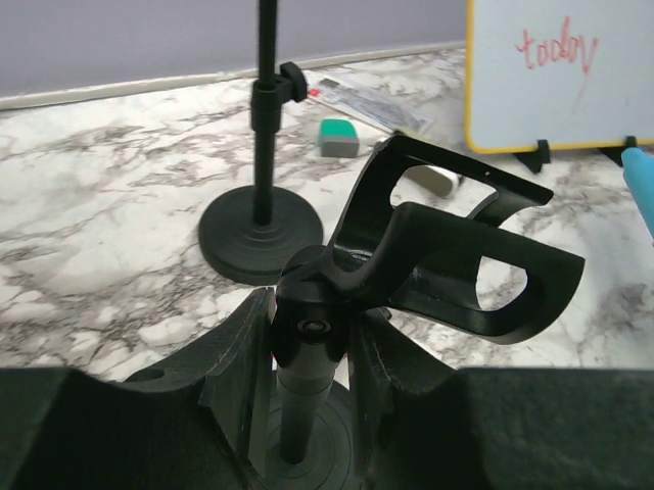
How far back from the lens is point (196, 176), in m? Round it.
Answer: Around 0.41 m
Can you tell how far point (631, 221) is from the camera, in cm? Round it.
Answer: Around 47 cm
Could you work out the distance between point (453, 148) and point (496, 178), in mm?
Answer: Around 444 mm
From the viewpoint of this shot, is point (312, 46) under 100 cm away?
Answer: Yep
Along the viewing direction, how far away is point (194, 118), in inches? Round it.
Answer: Around 19 in
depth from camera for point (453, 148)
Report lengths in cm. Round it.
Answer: Around 51 cm
